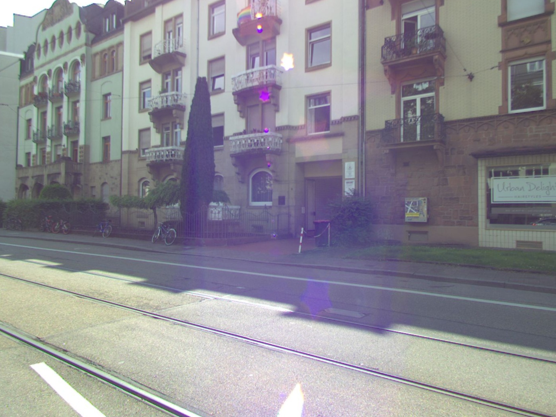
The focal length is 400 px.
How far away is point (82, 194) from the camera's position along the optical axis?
32981 millimetres

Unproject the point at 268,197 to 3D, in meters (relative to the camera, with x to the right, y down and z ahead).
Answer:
(-0.56, -0.63, 22.51)

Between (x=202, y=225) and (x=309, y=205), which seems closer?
(x=202, y=225)

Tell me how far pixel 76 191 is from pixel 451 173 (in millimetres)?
29765

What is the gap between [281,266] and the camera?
11913 millimetres

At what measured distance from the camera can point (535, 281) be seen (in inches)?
365

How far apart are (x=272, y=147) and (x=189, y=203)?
557 cm

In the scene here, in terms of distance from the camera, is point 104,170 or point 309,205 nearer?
point 309,205

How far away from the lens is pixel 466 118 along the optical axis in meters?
16.2

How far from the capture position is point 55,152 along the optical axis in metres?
36.6

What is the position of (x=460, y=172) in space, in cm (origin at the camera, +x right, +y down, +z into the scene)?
(741, -141, 1638)

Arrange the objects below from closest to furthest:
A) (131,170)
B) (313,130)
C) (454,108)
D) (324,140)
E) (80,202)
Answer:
(454,108) → (324,140) → (313,130) → (80,202) → (131,170)

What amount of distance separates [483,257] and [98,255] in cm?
1244

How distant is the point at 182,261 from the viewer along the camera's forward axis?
41.5 ft

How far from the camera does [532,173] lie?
17.8 meters

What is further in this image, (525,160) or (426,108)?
(426,108)

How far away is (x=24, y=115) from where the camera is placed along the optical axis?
136 feet

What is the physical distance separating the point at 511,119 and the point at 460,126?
1793mm

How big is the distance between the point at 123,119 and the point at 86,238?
42.0 feet

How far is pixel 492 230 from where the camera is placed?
15.7m

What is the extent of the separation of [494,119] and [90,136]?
30180 mm

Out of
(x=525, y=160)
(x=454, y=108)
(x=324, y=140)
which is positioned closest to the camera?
(x=525, y=160)

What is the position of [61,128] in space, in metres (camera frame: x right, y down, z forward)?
(-19.77, -7.14, 35.74)
